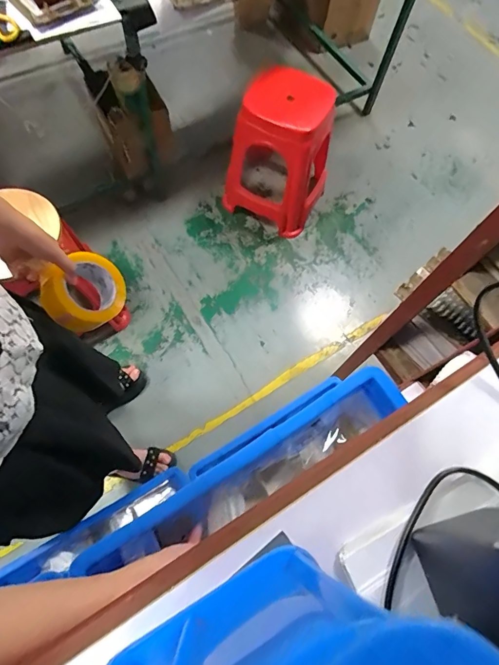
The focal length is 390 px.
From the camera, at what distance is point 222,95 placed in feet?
6.839

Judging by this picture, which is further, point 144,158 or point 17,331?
point 144,158

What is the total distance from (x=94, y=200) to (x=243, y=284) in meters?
0.693

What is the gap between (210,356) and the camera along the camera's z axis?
1372 millimetres

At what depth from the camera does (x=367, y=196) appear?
166.5cm

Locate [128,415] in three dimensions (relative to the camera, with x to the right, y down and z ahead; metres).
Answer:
(-0.379, 0.262, 1.212)

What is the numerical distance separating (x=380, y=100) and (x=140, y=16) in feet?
4.745

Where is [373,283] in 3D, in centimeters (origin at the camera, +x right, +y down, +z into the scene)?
(48.7, -19.5, 152.4)

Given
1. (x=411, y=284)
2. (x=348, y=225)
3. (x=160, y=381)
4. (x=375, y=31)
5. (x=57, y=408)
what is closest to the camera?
(x=57, y=408)

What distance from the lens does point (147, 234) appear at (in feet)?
5.034

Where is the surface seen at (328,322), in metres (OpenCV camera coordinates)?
(0.297, -0.039, 1.452)

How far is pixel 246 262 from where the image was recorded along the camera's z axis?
1522mm

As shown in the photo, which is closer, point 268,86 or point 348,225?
point 268,86

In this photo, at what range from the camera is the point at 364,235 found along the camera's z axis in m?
1.589

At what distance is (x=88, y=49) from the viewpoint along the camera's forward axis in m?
1.815

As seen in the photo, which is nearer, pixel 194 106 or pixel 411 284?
pixel 411 284

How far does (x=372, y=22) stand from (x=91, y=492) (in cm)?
268.4

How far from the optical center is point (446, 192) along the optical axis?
1.775 metres

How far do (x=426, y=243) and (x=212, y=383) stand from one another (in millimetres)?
1052

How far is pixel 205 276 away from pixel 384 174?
3.162 feet

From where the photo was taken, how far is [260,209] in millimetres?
1517

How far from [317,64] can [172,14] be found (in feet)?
2.721

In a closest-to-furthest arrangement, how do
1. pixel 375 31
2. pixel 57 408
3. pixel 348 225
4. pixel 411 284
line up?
pixel 57 408, pixel 411 284, pixel 348 225, pixel 375 31
